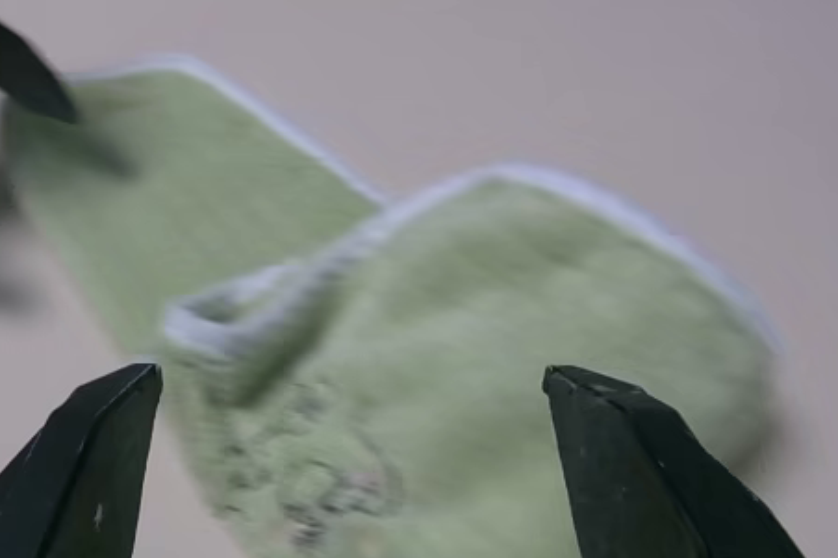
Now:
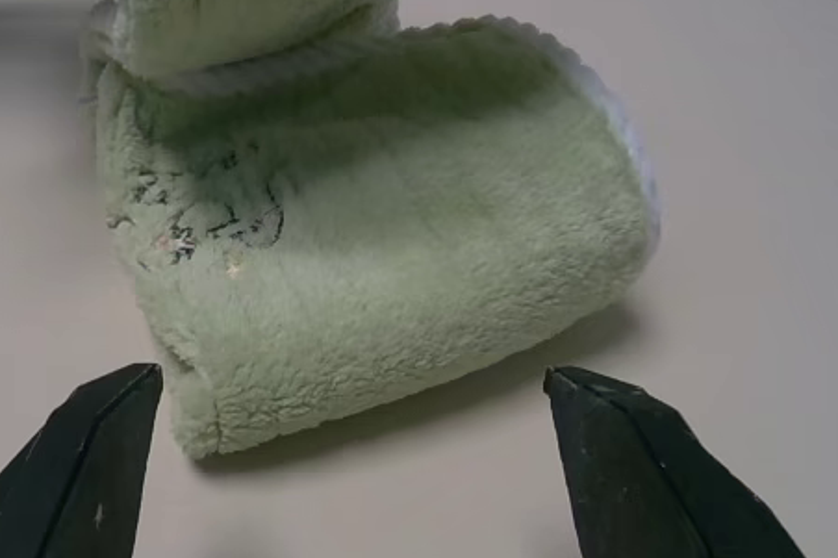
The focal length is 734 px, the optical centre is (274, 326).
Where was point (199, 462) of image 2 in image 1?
out of view
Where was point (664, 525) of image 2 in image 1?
on the gripper
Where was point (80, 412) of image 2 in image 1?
on the gripper
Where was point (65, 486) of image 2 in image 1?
on the gripper
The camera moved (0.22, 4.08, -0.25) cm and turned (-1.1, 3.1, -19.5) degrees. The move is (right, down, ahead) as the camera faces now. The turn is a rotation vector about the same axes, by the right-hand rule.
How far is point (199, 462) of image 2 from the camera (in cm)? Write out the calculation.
Match in image 1: out of view, so can't triangulate
Depth by eye ~ 15.7 cm
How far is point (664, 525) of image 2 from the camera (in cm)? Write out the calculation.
Match in image 1: it moves with the camera, so can't triangulate
Depth by eye ~ 8.1 cm
